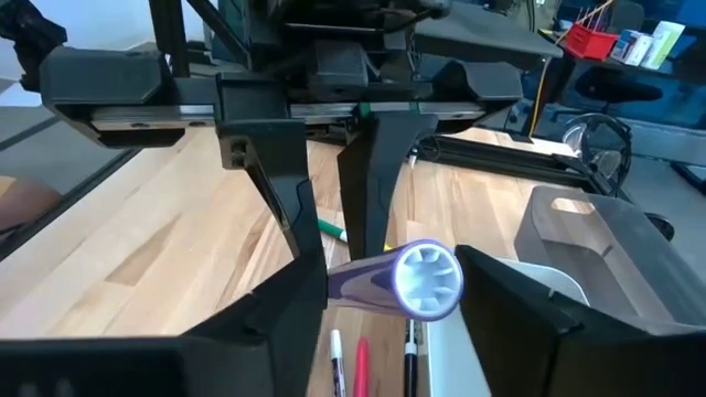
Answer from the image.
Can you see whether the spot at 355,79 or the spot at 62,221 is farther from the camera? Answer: the spot at 62,221
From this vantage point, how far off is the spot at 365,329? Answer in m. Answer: 0.343 m
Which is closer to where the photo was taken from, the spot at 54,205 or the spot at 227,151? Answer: the spot at 227,151
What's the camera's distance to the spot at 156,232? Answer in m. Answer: 0.405 m
